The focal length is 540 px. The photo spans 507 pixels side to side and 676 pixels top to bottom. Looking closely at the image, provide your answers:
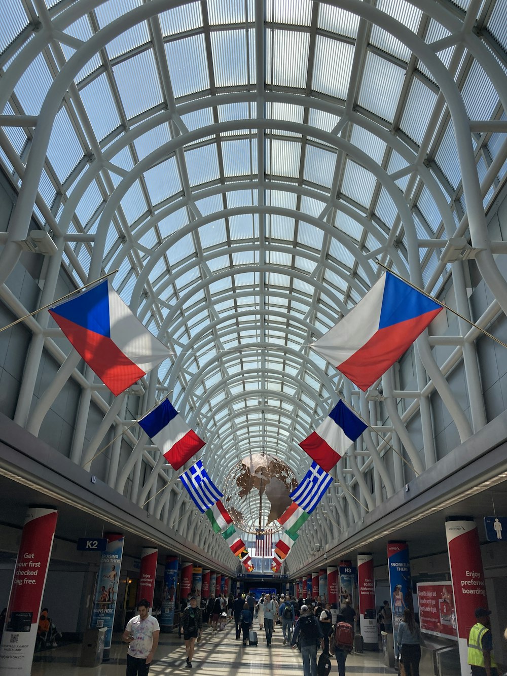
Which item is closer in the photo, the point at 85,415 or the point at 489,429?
the point at 489,429

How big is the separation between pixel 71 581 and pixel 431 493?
820 inches

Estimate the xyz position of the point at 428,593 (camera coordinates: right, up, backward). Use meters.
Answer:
(5.65, -8.27, -17.42)

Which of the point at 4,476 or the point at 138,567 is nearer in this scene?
the point at 4,476

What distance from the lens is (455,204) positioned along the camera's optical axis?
1598 cm

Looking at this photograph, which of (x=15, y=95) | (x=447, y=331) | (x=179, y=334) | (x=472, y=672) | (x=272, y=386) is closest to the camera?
(x=472, y=672)

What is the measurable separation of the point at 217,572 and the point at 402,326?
6382cm

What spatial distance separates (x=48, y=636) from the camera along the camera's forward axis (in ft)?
70.4

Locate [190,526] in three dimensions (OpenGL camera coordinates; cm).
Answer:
(-496, -1489, -4259)

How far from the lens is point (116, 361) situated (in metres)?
10.7

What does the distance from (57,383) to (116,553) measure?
34.4 feet

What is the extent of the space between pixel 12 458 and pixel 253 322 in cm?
2809

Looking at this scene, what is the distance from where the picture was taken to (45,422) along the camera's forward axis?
16.2 meters

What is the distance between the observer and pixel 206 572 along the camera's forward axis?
56906mm

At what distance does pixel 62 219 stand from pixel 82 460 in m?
7.95

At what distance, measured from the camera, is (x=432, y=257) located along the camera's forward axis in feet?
61.1

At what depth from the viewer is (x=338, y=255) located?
2683 cm

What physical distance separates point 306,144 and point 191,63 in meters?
5.76

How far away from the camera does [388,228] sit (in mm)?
21453

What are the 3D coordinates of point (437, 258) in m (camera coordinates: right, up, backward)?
(6.12, 2.62, -17.86)

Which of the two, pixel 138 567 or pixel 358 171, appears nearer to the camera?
pixel 358 171

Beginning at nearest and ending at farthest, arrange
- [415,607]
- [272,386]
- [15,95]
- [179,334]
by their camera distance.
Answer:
1. [15,95]
2. [415,607]
3. [179,334]
4. [272,386]

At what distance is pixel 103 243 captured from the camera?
49.1 feet
